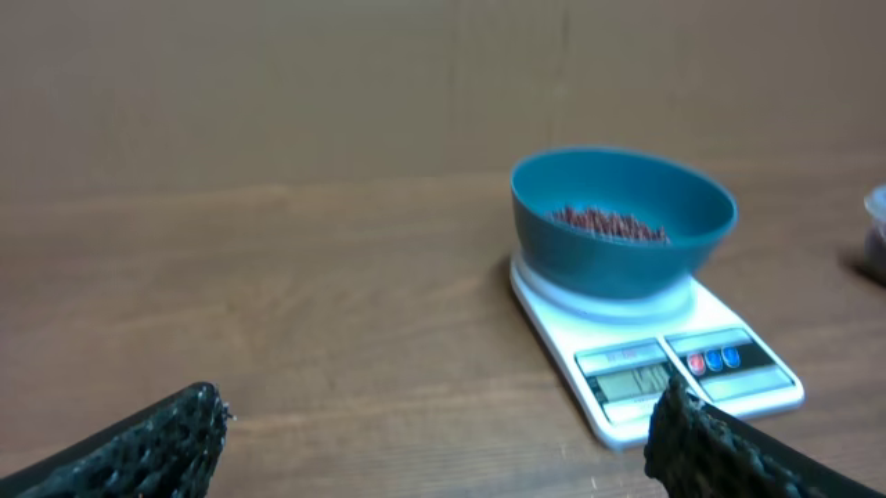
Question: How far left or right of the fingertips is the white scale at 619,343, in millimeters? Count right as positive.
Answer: 122

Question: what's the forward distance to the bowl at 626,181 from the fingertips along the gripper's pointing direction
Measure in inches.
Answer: 13.1

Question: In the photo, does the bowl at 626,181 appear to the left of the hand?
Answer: No.

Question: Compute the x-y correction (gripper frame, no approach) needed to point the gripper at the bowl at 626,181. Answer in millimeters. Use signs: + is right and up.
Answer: 168, -54

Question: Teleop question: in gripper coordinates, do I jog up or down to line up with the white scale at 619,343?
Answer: down

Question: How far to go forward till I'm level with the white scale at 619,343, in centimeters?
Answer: 18.3

